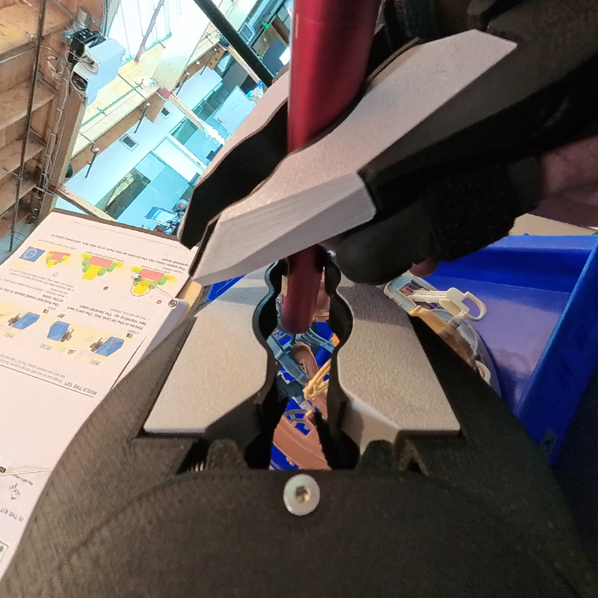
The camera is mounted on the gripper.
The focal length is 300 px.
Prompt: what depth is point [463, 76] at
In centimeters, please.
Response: 6 centimeters

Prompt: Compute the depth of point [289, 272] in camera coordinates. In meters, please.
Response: 0.13 meters

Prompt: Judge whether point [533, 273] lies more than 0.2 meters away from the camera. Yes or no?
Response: Yes

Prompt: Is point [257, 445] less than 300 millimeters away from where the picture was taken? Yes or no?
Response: Yes

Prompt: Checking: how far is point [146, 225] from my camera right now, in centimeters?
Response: 494 centimeters

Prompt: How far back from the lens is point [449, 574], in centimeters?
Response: 4 centimeters

